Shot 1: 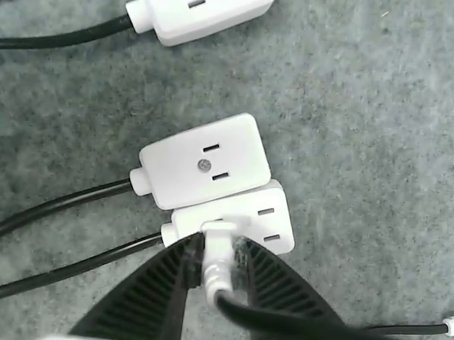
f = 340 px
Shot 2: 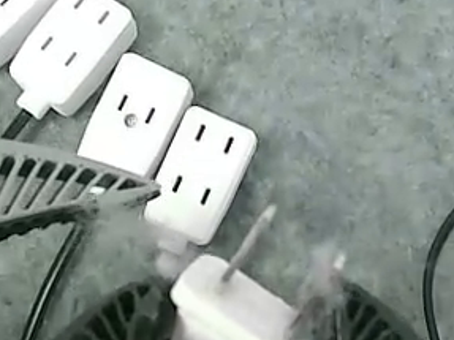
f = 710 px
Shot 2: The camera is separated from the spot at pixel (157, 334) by 11 centimeters.
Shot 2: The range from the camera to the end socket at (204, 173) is 27 centimeters.
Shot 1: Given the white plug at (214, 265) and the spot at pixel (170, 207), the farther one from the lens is the spot at pixel (170, 207).
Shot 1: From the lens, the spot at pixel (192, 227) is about 14 centimeters away.
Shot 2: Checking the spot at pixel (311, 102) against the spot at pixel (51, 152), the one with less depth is the spot at pixel (51, 152).
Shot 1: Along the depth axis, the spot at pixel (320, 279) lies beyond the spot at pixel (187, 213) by 4 centimeters.
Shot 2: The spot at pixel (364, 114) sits 30 centimeters from the camera.
